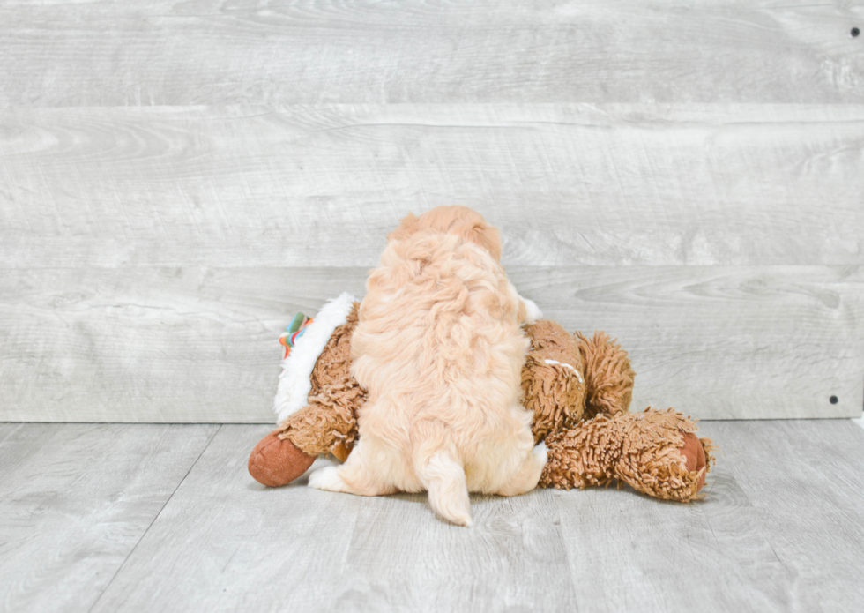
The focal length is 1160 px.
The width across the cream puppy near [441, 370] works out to 12 cm.
